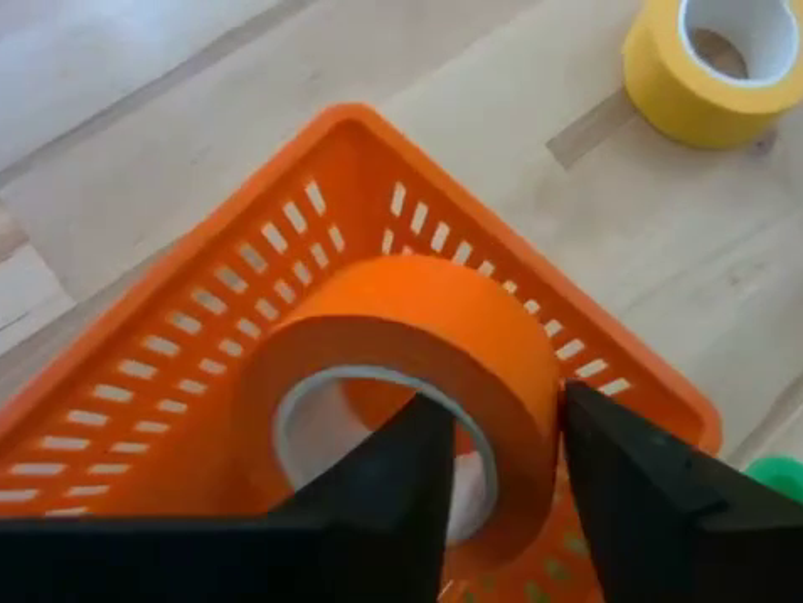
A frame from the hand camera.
Laterally, the orange tape roll near (423, 320) lies away from the gripper tips by 1.6 centimeters left.
The camera is separated from the orange tape roll near (423, 320) by 8.8 centimeters.
To aim directly at the orange tape roll near (423, 320), the end effector must shift, in its own camera frame, up.
